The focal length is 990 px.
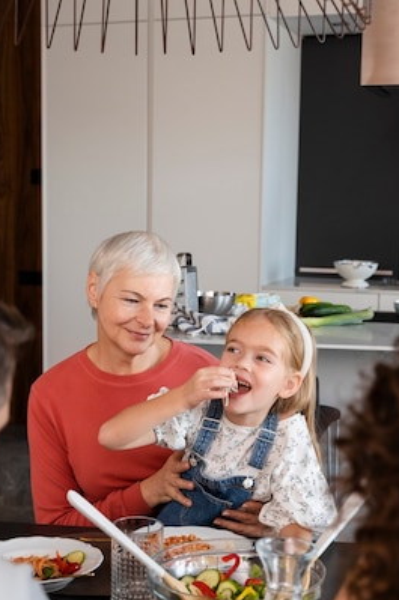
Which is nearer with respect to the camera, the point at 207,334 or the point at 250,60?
the point at 207,334

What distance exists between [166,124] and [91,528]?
11.3 feet

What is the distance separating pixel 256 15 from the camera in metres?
4.87

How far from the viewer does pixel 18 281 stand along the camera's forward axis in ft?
18.2

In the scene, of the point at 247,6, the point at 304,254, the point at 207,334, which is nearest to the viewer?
the point at 207,334

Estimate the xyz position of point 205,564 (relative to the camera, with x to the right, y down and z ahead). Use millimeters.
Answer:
(9, 397, 1469)

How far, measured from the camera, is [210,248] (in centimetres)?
498

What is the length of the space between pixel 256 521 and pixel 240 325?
0.41 m

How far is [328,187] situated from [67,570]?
4.13 metres

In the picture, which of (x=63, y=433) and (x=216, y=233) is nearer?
(x=63, y=433)

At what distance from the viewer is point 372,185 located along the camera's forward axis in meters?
5.34

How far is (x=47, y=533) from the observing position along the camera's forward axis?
5.70 feet

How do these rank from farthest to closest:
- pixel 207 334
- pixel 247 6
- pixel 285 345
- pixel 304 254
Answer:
pixel 304 254
pixel 247 6
pixel 207 334
pixel 285 345

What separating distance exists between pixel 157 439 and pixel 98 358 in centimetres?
28

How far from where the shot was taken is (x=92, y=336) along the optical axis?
200 inches

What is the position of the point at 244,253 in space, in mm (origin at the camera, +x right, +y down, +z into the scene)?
(222, -229, 4934)

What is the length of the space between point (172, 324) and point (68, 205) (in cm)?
166

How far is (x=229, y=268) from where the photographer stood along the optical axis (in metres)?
4.96

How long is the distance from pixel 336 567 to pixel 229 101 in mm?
3554

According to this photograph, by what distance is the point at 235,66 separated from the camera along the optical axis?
15.9ft

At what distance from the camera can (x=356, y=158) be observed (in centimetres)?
536

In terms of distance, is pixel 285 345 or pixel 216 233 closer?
pixel 285 345

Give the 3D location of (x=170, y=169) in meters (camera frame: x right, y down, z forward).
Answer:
(-0.14, -0.65, 5.00)
